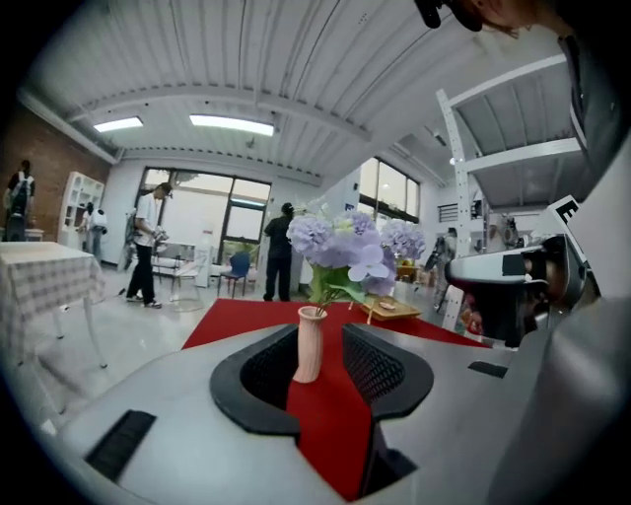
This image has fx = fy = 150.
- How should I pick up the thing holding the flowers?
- Gently, keeping it upright.
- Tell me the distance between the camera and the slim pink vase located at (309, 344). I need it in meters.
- About 0.20 m
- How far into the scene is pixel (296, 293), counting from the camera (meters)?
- About 2.86 m
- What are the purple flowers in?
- A slim pink vase.
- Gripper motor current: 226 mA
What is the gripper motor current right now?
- 226 mA.
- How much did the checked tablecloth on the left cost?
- I can't tell its price from a photo.
